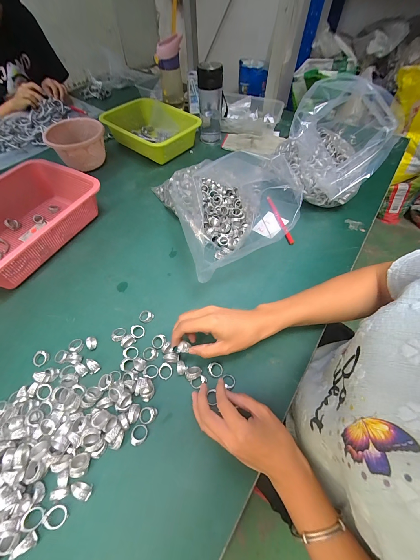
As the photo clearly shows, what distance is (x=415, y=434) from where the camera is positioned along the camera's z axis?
0.16m

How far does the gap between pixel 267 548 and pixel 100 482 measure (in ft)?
2.75

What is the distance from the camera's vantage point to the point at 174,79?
833mm

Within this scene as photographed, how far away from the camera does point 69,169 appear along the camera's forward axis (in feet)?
1.77

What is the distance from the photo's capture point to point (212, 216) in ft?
1.65

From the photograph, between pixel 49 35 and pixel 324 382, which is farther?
pixel 49 35

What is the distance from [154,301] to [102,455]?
8.93 inches

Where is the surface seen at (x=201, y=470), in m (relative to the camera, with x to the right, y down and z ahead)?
(-0.011, 0.242, 0.298)

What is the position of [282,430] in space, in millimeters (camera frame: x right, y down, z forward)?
(87, 180, 280)

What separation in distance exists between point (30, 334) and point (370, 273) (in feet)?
1.83

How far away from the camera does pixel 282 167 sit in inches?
15.68

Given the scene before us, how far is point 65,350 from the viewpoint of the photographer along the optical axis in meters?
0.38

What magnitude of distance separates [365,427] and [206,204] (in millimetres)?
456

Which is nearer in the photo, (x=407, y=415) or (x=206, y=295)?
(x=407, y=415)

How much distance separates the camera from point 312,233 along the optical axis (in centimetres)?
50.5

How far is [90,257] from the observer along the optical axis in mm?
497

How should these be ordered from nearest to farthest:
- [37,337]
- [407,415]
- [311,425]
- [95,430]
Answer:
[407,415] < [311,425] < [95,430] < [37,337]

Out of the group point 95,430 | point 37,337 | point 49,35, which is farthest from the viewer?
point 49,35

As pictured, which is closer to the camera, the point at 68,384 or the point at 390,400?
the point at 390,400

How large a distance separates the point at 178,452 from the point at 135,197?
0.56m

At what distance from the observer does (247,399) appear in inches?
11.93

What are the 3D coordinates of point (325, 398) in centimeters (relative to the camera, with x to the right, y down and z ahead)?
(13.4, 13.8, 27.3)

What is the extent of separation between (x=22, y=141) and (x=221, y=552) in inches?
42.34
